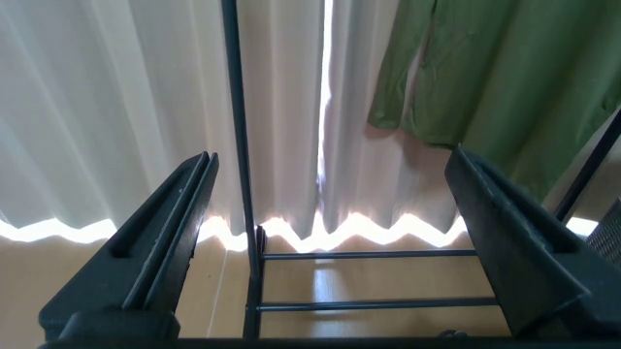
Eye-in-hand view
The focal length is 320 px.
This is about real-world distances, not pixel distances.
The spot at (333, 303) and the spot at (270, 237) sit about 31.1 centimeters from each other.
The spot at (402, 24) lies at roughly 64.2 centimeters from the camera.
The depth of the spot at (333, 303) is 82.3 centimeters.
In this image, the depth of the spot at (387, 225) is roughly 101.0 centimeters.
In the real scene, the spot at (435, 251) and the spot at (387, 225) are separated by 15.9 centimeters, point to point.
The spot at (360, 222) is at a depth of 103.2 centimeters.
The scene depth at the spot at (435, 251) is 96.0 centimeters.
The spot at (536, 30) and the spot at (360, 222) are 69.2 centimeters apart.
